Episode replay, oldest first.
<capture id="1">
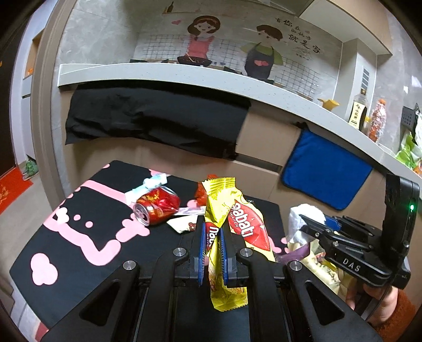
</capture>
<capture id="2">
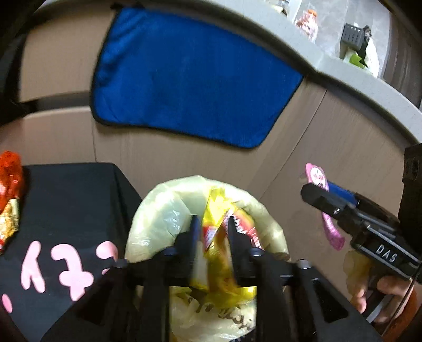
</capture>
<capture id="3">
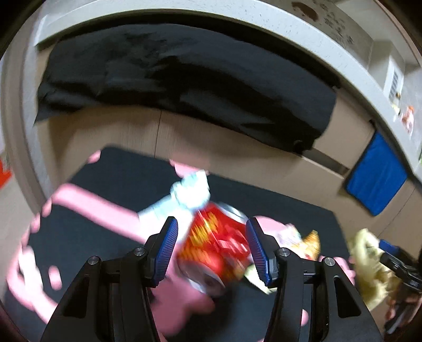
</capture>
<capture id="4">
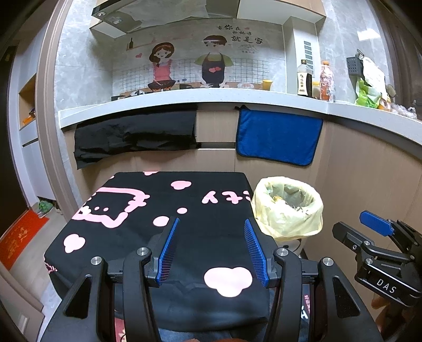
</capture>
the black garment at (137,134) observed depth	58.2 centimeters
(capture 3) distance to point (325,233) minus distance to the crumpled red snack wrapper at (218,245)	11.7 centimeters
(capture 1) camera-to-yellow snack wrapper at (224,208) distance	12.8 centimeters
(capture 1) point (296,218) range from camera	17.6 centimeters
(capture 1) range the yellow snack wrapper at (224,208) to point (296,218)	10.8 centimeters
